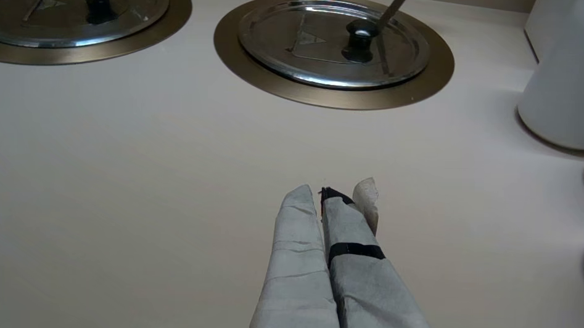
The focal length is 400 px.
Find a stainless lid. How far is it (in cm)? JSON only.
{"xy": [318, 57], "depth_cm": 44.8}
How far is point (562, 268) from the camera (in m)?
0.294
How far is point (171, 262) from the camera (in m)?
0.272
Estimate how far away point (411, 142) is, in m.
0.371
